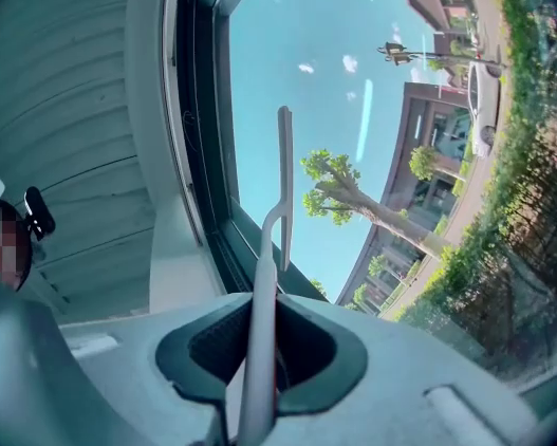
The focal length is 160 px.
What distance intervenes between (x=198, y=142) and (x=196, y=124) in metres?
0.048

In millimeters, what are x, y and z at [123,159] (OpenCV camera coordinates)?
(-1216, -496, 877)

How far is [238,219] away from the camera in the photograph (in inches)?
24.31

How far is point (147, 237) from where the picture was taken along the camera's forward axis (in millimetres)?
1275

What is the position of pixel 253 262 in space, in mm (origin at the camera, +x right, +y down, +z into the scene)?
(-67, 107, 419)

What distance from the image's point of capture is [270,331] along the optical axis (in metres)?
0.085

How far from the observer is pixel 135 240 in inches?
47.78

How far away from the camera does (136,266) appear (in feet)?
4.304

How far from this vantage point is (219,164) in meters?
0.460

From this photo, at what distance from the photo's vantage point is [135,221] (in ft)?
3.770

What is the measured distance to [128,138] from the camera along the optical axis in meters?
0.835

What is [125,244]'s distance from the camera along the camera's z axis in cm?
116.3

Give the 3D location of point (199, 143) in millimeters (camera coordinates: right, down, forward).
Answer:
(-212, -215, 370)
